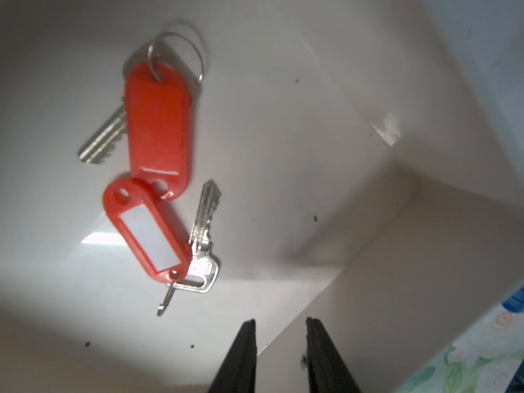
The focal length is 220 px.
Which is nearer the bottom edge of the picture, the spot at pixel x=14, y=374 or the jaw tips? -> The spot at pixel x=14, y=374.
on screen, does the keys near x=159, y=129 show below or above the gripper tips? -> Above.
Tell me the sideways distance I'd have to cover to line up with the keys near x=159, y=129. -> 5.1 centimetres to the left.
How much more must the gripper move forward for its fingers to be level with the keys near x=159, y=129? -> 3.4 centimetres.
